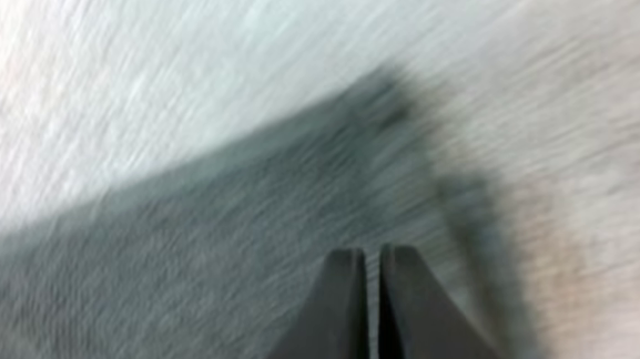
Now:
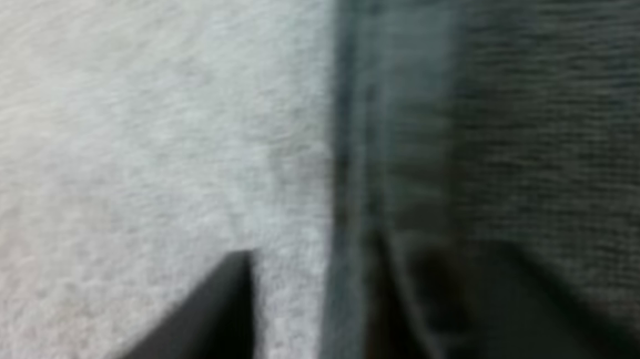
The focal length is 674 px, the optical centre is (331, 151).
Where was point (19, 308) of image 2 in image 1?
out of view
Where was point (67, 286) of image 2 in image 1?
out of view
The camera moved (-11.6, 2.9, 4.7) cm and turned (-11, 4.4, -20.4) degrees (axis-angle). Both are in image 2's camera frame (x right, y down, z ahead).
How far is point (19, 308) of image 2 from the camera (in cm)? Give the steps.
Same point in image 1: out of view, so can't triangulate
Depth by eye ≈ 21.7 cm
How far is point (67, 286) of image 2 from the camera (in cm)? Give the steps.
Same point in image 1: out of view, so can't triangulate
Depth by eye ≈ 20.7 cm
